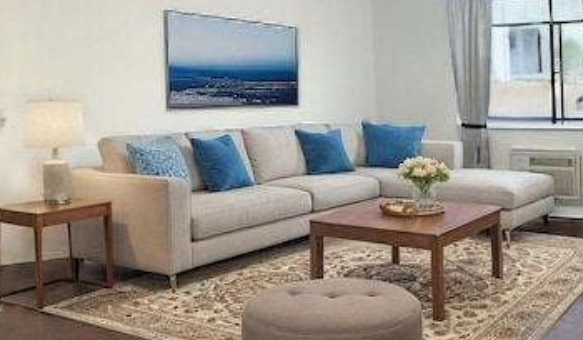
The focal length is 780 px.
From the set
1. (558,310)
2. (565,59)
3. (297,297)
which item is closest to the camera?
(297,297)

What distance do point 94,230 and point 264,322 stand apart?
2.51 meters

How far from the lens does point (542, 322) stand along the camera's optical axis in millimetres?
3756

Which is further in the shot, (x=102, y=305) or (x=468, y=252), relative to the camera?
(x=468, y=252)

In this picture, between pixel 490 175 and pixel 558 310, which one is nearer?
pixel 558 310

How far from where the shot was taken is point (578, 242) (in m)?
5.67

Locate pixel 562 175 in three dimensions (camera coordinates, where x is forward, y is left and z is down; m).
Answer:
(6.88, -2.42, 0.05)

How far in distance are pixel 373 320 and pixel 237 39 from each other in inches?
166

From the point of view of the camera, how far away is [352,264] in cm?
507

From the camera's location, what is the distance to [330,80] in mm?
7590

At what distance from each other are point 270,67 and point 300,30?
59 cm

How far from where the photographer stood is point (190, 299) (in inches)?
172

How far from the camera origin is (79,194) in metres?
5.05

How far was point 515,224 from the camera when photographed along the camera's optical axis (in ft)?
18.2

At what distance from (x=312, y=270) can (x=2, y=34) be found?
259 centimetres

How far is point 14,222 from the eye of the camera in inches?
177

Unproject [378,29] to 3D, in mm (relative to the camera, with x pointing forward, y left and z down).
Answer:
(8026, -904, -1451)

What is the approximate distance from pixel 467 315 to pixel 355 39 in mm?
4526

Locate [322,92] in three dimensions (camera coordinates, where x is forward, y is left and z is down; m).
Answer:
(7.48, -0.30, -0.74)

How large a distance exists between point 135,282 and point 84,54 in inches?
67.9

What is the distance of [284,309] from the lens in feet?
9.12

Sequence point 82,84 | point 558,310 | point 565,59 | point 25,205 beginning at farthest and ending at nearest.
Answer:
1. point 565,59
2. point 82,84
3. point 25,205
4. point 558,310

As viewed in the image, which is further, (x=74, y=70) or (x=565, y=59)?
(x=565, y=59)
